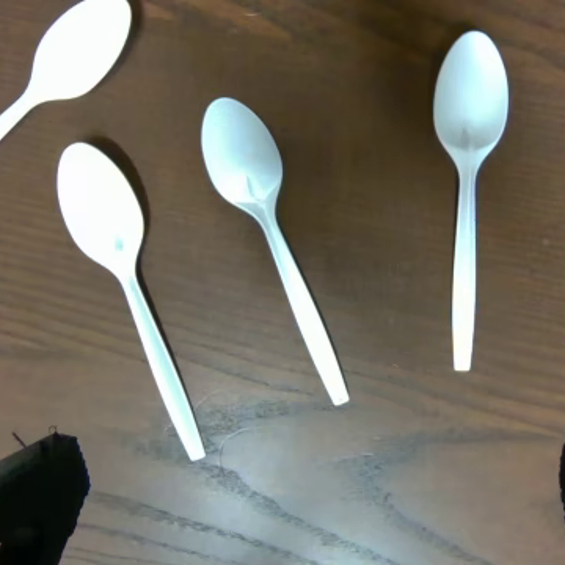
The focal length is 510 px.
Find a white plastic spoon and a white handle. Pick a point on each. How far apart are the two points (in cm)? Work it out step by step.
White plastic spoon: at (471, 91), depth: about 25.2 cm
White handle: at (160, 360), depth: about 26.2 cm
Gap in the image plane: about 20.7 cm
Depth gap = 26.2 - 25.2 = 1.0 cm
Distance = sqrt(gap in the image plane^2 + depth gap^2) = sqrt(20.7^2 + 1.0^2) = 20.7 cm
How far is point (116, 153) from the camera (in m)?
0.264
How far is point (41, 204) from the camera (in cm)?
26.3
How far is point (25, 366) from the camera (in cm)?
26.3
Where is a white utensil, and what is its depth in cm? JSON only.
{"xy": [83, 40], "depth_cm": 25.4}
